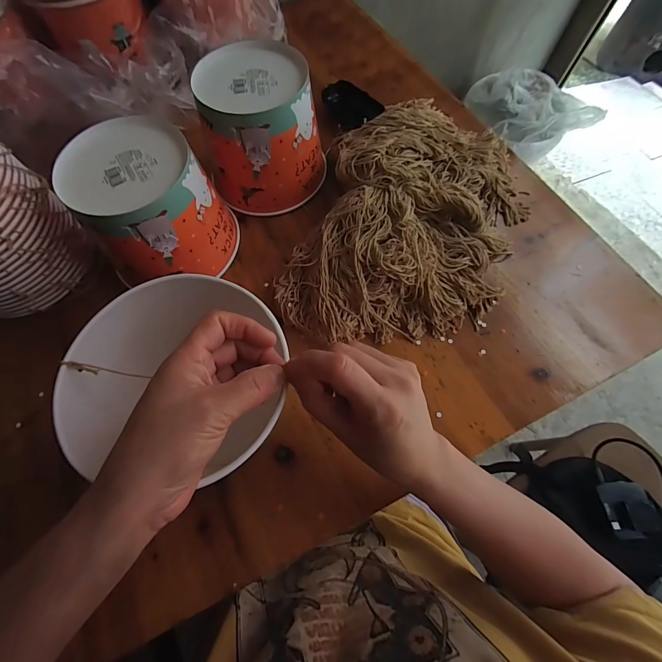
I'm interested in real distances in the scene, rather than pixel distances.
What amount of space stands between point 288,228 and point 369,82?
1.017ft

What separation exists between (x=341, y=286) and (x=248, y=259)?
14.0 centimetres

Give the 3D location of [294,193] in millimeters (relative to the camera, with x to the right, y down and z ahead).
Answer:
(-49, -183, 429)

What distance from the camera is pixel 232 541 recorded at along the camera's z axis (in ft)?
1.048

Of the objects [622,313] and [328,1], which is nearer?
[622,313]

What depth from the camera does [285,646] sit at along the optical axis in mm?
245

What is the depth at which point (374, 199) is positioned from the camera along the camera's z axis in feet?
1.234

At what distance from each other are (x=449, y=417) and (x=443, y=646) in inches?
7.21

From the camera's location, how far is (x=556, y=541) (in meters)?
0.272

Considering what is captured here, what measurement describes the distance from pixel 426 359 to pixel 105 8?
62.2 cm

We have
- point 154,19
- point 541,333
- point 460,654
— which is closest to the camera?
point 460,654

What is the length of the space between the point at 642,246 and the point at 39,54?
1.678 meters

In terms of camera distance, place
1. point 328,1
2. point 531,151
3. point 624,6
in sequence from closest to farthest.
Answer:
1. point 328,1
2. point 531,151
3. point 624,6

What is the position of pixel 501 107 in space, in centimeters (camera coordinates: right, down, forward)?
(44.7, -59.3, 87.4)

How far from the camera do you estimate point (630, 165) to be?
1.463m

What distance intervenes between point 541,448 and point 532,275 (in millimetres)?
385

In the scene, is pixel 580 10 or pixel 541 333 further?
pixel 580 10

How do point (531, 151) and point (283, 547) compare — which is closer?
point (283, 547)

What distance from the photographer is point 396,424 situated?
20.7 cm

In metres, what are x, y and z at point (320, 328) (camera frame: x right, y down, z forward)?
(-0.014, -0.004, 0.371)

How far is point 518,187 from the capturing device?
1.515 ft

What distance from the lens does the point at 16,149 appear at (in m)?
0.391

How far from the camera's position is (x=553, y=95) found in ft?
2.967
